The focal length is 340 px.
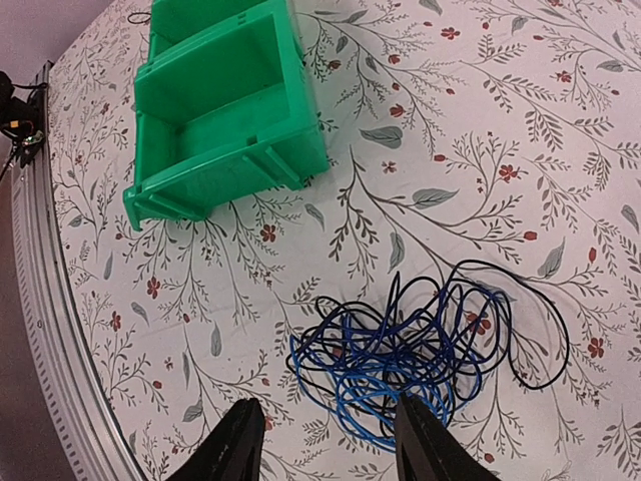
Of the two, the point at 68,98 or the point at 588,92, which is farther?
the point at 68,98

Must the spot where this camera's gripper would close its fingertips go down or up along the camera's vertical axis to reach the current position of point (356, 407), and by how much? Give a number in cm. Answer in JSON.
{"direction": "down", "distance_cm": 6.0}

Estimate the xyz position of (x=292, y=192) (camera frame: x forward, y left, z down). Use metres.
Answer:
(0.259, 0.022, -0.035)

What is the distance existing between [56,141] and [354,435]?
1.827 feet

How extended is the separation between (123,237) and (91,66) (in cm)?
36.3

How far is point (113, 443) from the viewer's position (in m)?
0.258

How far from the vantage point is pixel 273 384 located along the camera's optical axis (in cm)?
22.9

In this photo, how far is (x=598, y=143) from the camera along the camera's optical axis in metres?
0.196

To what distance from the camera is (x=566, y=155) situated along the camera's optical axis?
0.666 ft

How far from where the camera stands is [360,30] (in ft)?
0.918

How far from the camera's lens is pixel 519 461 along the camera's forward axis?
16.8 centimetres

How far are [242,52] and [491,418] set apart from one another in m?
0.321

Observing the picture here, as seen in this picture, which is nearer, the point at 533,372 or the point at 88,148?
the point at 533,372

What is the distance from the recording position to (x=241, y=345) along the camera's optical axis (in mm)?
243

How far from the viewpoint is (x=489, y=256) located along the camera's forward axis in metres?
0.207

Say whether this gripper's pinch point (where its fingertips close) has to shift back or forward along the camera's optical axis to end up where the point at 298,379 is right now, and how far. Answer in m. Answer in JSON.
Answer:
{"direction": "forward", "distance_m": 0.126}

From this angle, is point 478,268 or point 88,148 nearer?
point 478,268

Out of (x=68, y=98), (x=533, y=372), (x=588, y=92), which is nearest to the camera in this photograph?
(x=533, y=372)

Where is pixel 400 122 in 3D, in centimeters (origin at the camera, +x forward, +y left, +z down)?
(24.7, -6.0, -8.8)

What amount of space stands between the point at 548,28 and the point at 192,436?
0.478 metres

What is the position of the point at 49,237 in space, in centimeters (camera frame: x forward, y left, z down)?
(35.5, 36.2, -0.1)

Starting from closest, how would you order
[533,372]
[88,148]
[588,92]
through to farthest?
[533,372]
[588,92]
[88,148]

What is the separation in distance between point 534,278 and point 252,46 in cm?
26.6

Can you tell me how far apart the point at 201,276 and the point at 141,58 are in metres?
0.333

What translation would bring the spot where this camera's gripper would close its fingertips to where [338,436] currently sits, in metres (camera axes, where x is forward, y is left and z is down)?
(0.115, -0.010, 0.083)

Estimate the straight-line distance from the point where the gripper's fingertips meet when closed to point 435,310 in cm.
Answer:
13.7

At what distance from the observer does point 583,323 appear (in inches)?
6.96
